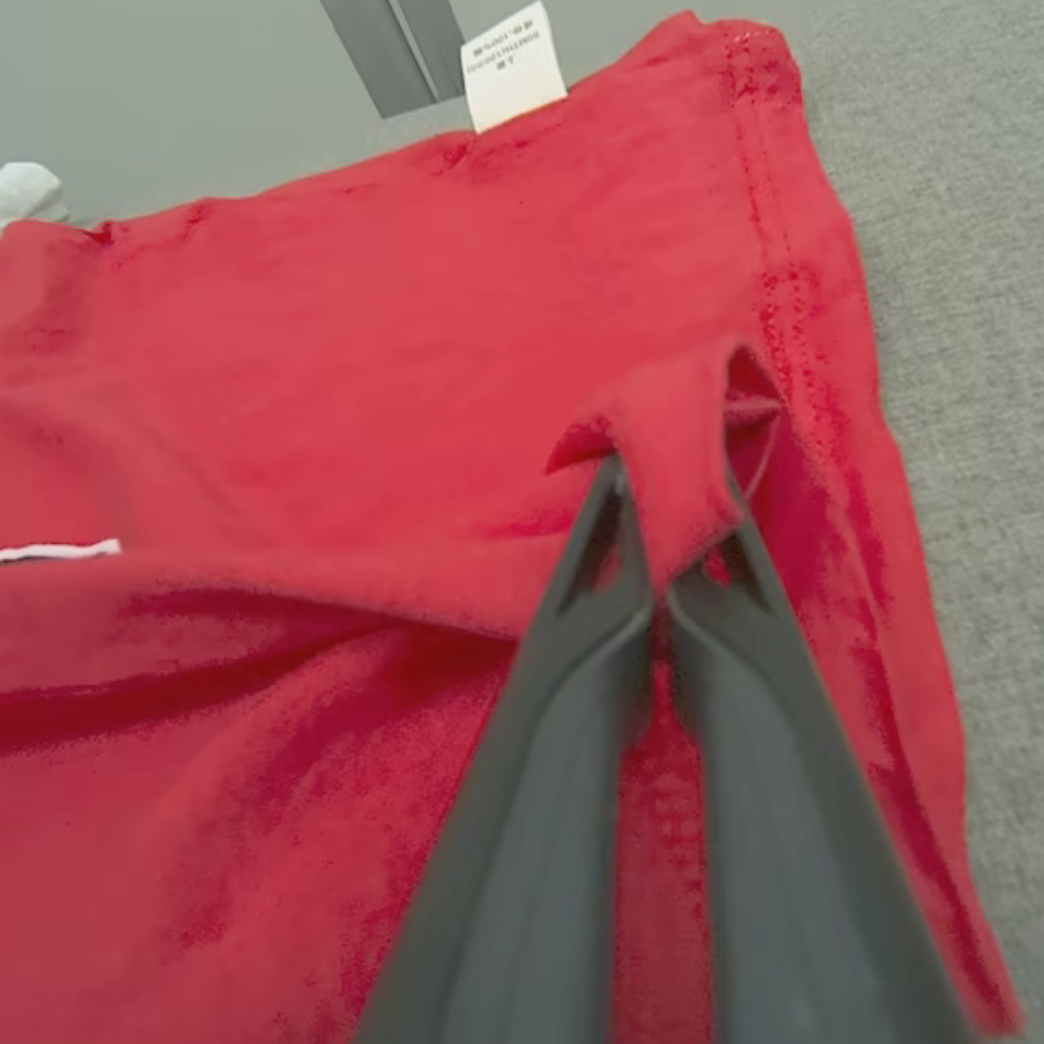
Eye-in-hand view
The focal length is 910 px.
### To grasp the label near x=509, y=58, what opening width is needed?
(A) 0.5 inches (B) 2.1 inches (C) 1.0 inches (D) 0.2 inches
C

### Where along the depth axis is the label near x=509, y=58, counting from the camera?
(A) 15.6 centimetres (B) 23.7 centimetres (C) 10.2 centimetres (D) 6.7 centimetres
B

